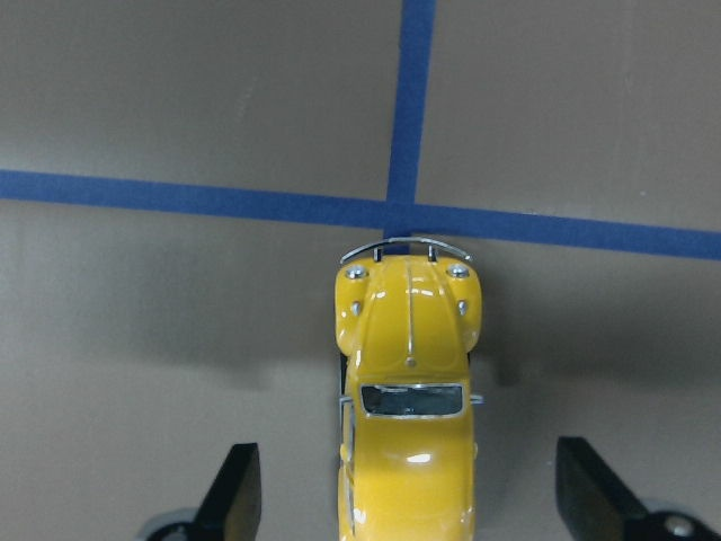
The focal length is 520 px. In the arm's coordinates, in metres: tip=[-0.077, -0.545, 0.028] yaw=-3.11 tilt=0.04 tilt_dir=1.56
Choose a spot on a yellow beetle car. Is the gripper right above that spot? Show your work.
Yellow beetle car: at (407, 309)
Spot straight below the gripper: (404, 459)
Gap right in the image ≈ 0.001 m
Gap up in the image ≈ 0.045 m
Image right, in the arm's axes = (cos(yaw), sin(yaw)) = (cos(-3.11), sin(-3.11)) = (-1.000, -0.032)
Image up, in the arm's axes = (-sin(yaw), cos(yaw)) = (0.032, -1.000)
Move = gap right × image right + gap up × image up = 0.001 × (-1.000, -0.032) + 0.045 × (0.032, -1.000) = (0.000, -0.045) m
Goal = tip + move = (-0.077, -0.545) + (0.000, -0.045) = (-0.077, -0.590) m
Length of the move = √(0.000² + (-0.045)²) = 0.045 m
Lined up (within 0.02 m)? 0.045 ≥ 0.02, so no
